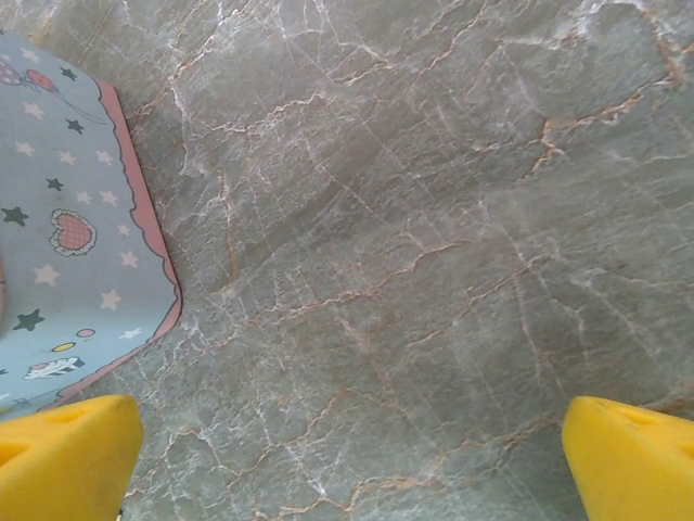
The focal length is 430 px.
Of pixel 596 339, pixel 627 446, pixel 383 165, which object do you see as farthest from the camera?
pixel 383 165

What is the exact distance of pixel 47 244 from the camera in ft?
0.403

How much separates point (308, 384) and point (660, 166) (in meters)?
0.111

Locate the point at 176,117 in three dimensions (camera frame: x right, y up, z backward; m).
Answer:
(-0.072, 0.057, -0.173)

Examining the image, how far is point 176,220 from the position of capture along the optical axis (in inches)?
6.53

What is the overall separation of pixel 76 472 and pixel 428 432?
0.081 m

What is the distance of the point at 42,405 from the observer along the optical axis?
0.567 ft

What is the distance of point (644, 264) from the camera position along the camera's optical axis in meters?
0.098

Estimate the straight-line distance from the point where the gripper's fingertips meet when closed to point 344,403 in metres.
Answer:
0.035

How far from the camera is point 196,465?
149 mm

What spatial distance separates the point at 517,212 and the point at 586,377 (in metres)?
0.044

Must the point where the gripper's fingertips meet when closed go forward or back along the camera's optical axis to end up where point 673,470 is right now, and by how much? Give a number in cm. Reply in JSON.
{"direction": "back", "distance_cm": 2.9}

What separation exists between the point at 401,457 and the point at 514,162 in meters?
0.087

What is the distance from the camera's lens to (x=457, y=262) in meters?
0.117

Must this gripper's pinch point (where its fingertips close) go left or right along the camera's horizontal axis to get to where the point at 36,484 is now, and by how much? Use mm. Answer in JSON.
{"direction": "left", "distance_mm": 49}

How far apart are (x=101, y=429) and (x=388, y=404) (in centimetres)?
7.2

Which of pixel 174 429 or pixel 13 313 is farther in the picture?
pixel 174 429

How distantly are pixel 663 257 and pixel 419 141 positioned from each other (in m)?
0.068

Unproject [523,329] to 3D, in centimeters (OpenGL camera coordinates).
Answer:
(4.4, -1.8, -10.8)

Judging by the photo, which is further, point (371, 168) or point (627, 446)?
point (371, 168)

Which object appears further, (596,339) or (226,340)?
(226,340)

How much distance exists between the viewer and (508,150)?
114 mm

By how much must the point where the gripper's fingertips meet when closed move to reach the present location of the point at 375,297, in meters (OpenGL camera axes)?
(0.007, 0.023, -0.033)

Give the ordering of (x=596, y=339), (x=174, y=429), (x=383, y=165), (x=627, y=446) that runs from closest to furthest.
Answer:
(x=627, y=446) → (x=596, y=339) → (x=383, y=165) → (x=174, y=429)

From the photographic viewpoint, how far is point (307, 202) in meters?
0.140

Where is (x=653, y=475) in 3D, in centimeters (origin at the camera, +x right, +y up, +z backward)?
(4.9, -3.5, -6.8)

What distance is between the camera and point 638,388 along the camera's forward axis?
0.096 meters
